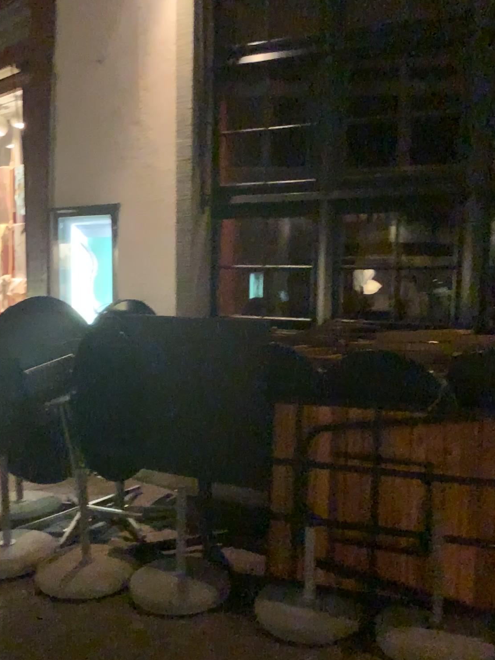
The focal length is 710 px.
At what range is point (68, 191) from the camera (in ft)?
16.1

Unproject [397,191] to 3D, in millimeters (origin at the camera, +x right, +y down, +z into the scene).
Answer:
(825, -758, 3943)

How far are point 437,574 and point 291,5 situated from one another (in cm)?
318

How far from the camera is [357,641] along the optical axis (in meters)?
2.68

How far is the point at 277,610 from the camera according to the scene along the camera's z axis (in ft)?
9.14

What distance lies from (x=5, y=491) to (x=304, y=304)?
6.49 feet

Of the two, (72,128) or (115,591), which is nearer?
(115,591)

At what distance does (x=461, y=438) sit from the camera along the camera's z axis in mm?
2794

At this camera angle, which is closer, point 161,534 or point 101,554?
point 101,554

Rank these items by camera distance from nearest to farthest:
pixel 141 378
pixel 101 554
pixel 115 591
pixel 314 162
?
pixel 115 591
pixel 101 554
pixel 141 378
pixel 314 162

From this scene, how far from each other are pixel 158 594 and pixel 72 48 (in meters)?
3.67

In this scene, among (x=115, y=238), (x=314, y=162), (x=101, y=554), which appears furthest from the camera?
(x=115, y=238)

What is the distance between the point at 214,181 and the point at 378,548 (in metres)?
2.49

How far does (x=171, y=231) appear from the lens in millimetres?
4311

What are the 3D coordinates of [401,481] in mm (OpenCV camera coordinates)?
(618, 609, 2856)

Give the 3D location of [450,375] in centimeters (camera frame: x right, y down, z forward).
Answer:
(82, 18, 289)

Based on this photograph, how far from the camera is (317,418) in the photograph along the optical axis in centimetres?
299

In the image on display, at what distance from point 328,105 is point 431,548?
2.52 m

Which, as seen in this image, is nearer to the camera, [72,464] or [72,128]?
[72,464]

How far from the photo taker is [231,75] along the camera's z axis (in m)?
4.33

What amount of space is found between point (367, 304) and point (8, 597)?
2.42m

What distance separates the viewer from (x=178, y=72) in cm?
424

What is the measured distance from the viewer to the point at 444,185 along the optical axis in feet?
12.6
